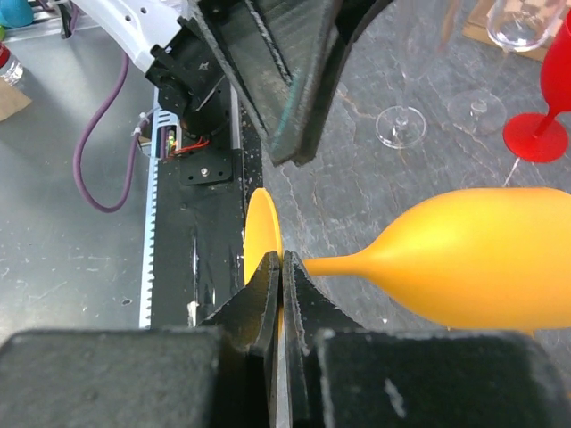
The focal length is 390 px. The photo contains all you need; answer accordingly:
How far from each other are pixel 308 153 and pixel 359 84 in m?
0.367

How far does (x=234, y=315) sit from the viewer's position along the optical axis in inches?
3.34

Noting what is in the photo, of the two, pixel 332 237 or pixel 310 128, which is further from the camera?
pixel 332 237

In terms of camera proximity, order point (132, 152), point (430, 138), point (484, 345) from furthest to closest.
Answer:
point (132, 152) > point (430, 138) > point (484, 345)

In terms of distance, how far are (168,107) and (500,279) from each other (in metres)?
0.406

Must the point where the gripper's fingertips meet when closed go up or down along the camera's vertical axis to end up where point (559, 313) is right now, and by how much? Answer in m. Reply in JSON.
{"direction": "down", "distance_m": 0.029}

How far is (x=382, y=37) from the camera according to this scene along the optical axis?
582mm

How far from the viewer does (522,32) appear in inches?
15.06

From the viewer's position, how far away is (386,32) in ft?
1.922

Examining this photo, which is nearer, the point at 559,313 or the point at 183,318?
the point at 559,313

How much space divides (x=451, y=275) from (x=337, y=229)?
0.941ft

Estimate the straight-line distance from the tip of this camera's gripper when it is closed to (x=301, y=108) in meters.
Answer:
0.074

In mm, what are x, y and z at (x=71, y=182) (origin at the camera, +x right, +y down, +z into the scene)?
(-299, -44, 536)

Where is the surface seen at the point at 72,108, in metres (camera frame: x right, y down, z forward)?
(-0.332, -0.165, 0.597)

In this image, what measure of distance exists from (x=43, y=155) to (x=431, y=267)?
58.4cm

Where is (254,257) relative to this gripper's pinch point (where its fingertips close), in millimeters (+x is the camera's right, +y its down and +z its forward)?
(-14, 4, 41)

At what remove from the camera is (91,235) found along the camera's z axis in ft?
1.626

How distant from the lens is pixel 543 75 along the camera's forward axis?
0.390 m

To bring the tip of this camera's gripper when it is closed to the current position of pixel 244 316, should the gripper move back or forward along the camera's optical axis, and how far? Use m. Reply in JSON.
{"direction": "back", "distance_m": 0.066}

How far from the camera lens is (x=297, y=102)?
0.179 meters

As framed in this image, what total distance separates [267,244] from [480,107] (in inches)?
18.01

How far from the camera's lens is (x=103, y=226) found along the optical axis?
499 millimetres

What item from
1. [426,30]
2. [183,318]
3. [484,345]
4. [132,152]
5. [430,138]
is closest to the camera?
[484,345]

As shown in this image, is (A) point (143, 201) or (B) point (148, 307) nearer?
(B) point (148, 307)

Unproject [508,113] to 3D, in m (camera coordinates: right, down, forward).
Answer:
(0.292, -0.131, 0.501)

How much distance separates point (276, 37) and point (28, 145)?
55.2 centimetres

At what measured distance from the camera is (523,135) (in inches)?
18.96
